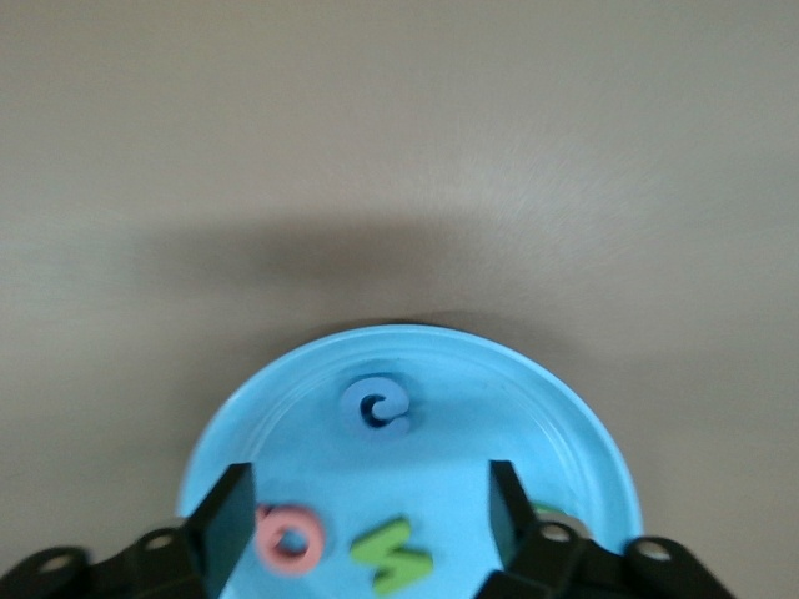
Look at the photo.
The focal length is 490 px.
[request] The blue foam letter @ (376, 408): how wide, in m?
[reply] 0.030 m wide.
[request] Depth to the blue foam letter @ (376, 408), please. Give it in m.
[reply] Estimated at 0.219 m.
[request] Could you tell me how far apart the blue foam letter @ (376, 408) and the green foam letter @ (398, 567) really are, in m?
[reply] Around 0.077 m, point to point.
